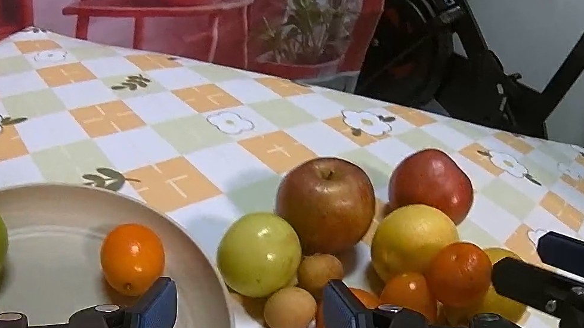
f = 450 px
If the photo is flipped horizontally, on which side of the small orange at 132,259 would the lemon at 414,243 appear: left or right? -> left
If y coordinates were measured upward from the bottom edge of the photo, which of the small orange at 132,259 or the brown-red apple at 326,196 would have the larger y? -> the brown-red apple
If the picture were mirrored top-to-bottom, would the red apple at 430,186 then sit nearer the top edge than the yellow-green apple at 259,254? -> no
Which would survive longer if the image were gradually cropped from the right: the exercise bike at 487,84 or the yellow-green apple at 259,254? -> the yellow-green apple
If something is placed just left of the small orange at 132,259 in the picture, is it on the side of the small orange at 132,259 that faces the exercise bike at 487,84? -> no
The arm must reach the yellow-green apple at 259,254, starting from the lemon at 414,243; which direction across the image is that, right or left? -> left
